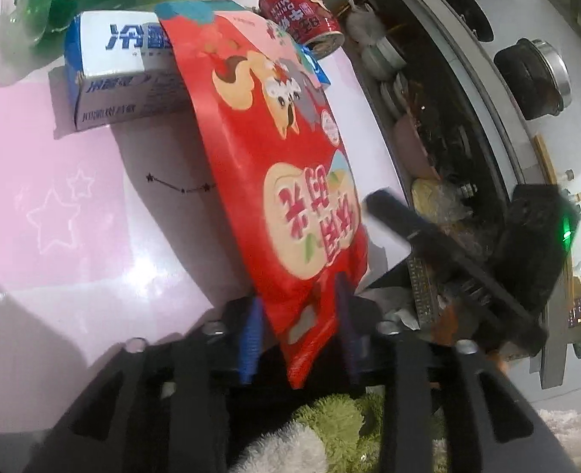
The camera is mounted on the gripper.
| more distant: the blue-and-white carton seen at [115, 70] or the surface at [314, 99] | the surface at [314, 99] |
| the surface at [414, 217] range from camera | 0.159 m |
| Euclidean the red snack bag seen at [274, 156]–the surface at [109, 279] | 0.087 m |
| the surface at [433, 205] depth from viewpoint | 0.730 m |
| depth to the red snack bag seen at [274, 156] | 0.106 m |
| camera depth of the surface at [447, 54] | 0.529 m |
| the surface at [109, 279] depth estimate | 0.088 m |
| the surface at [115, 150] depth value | 0.099 m |
